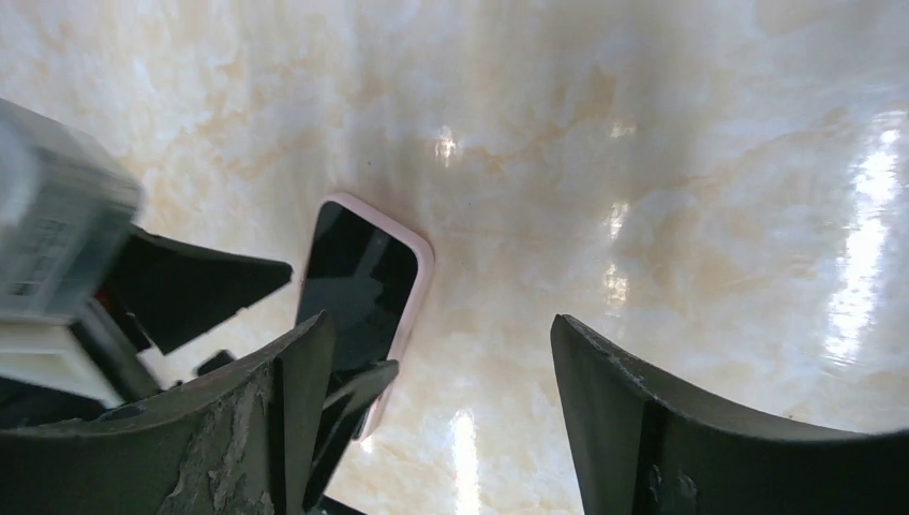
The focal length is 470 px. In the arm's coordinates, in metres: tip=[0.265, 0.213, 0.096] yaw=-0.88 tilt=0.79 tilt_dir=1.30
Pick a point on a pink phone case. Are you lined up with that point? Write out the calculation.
Pink phone case: pixel (345, 199)
Spot straight below the gripper: (531, 267)
Error right in the picture ≈ -0.108 m
Error up in the picture ≈ 0.025 m
Picture right, in the arm's axes = (cos(yaw), sin(yaw)) = (cos(-0.88), sin(-0.88)) = (0.637, -0.771)
Picture up, in the arm's axes = (-sin(yaw), cos(yaw)) = (0.771, 0.637)
Move = error right * picture right + error up * picture up = -0.108 * (0.637, -0.771) + 0.025 * (0.771, 0.637) = (-0.050, 0.099) m
Target = tip + move = (0.265, 0.213) + (-0.050, 0.099) = (0.215, 0.312) m
Distance to move = sqrt((-0.050)^2 + 0.099^2) = 0.111 m
Lined up (within 0.02 m)? 0.111 >= 0.02, so no
